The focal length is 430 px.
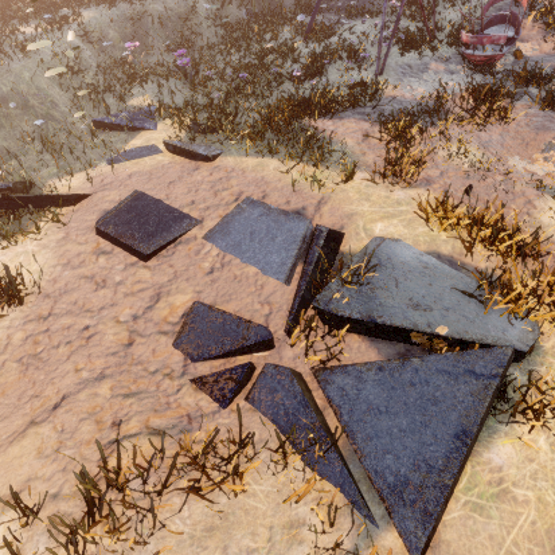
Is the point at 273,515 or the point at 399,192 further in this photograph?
the point at 399,192

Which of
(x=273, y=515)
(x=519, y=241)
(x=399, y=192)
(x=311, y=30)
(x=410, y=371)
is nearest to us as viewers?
(x=273, y=515)

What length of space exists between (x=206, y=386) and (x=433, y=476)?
7.87ft

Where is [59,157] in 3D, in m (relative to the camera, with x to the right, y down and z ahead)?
(-4.23, -2.37, 8.88)

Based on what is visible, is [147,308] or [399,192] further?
[399,192]

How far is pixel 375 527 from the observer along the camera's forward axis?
11.4 feet

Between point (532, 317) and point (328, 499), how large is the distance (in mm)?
2874

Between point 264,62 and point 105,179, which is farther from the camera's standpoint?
point 264,62

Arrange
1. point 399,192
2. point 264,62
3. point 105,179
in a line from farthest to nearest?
point 264,62
point 105,179
point 399,192

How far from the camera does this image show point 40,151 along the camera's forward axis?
31.0ft

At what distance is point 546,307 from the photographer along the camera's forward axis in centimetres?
464

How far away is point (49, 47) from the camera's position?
441 inches

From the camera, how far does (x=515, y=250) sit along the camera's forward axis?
17.2 ft

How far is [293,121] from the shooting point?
29.1 feet

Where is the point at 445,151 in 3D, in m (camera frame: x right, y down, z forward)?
(2.96, -2.22, 7.24)

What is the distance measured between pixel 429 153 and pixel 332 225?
7.00ft

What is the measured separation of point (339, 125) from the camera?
847 centimetres

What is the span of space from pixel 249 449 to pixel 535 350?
3.09 metres

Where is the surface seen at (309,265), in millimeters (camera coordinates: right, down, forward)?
(431, -161, 5478)

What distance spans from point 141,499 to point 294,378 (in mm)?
1645

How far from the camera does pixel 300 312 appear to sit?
5109mm

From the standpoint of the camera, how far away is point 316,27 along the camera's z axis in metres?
12.3

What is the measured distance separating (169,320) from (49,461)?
6.29 feet
